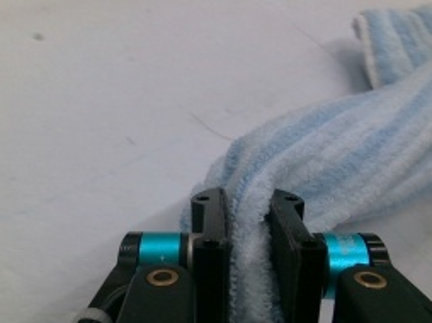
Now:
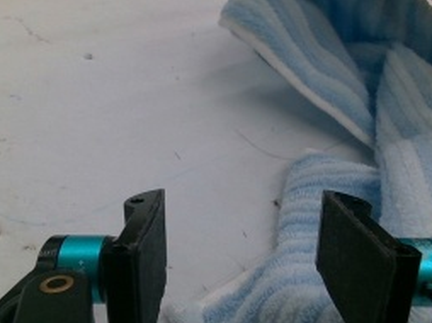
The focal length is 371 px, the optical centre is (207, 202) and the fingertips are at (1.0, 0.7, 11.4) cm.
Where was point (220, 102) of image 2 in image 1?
[175, 85]
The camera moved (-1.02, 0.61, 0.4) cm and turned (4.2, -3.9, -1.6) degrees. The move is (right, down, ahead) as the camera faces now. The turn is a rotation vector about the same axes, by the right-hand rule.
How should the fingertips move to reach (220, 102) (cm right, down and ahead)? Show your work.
In image 1: (175, 85)
Lens distortion: small
Without the rotation = (175, 85) rotated by (-4.2, 3.9, 1.6) degrees = (204, 114)
Shift in x = 204 - 220 = -16 px
Pixels from centre = 204 - 207 = -3 px
Depth = (focal length · move right - pixels from centre · move ahead) / shift = (371 · (-1.02) - (-3) · 0.4) / (-16) = (-378.42 - (-1.2)) / (-16) = -377.22 / (-16) = 23.6 cm
Right of the camera = (x - centre x) · depth / focal length = (220 - 207) · 23.6 / 371 = 0.8 cm
Down from the camera = (y - centre y) · depth / focal length = (102 - 202) · 23.6 / 371 = -6.4 cm
Offset = (right, down, depth) - fingertips = (0.8, -6.4, 23.6) - (1.0, 0.7, 11.4) = (-0.2, -7.1, 12.2) cm
Would the fingertips close on that exact spot? no
